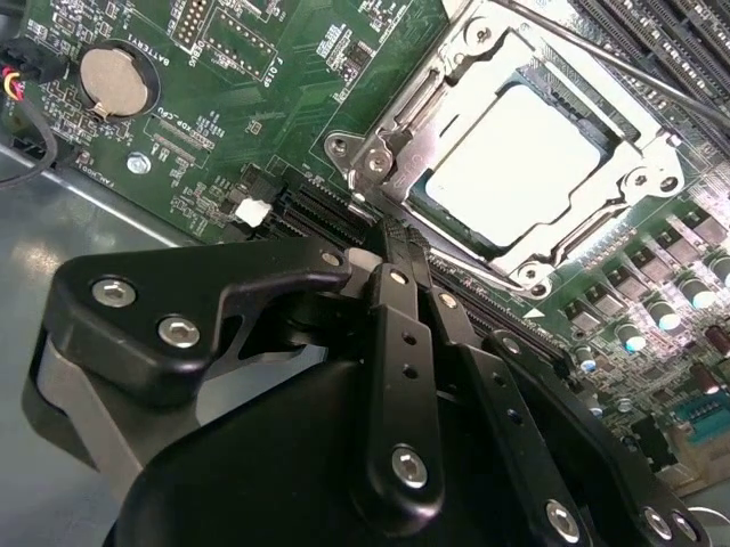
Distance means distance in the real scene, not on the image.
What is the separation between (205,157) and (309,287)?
7.6cm

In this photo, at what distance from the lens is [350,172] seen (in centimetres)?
14.7

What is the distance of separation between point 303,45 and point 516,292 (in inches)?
4.54

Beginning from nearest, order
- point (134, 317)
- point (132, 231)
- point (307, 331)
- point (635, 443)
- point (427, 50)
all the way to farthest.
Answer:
point (134, 317), point (307, 331), point (427, 50), point (132, 231), point (635, 443)

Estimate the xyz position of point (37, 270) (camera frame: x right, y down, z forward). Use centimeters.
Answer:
(-11.0, 0.0, 15.1)

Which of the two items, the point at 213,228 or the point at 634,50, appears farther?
the point at 213,228

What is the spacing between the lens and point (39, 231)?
138mm

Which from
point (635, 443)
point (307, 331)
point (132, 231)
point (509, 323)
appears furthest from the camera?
point (635, 443)

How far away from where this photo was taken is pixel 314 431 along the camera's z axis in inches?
2.75

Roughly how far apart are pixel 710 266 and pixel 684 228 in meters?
0.02

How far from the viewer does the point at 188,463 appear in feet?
0.18

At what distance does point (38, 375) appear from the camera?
0.242 ft

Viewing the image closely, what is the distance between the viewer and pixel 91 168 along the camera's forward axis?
0.16 metres

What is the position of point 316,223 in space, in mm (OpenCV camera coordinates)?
(-16, -17, 158)

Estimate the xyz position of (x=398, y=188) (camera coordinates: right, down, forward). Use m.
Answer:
(0.012, -0.027, 0.147)

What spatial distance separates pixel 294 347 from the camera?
0.11 m

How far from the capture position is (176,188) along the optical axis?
159mm

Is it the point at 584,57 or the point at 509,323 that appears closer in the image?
the point at 584,57

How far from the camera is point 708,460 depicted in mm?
197

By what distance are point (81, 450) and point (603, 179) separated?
0.498 ft

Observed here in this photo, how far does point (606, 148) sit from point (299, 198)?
0.324ft

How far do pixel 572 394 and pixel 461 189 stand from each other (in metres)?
0.07
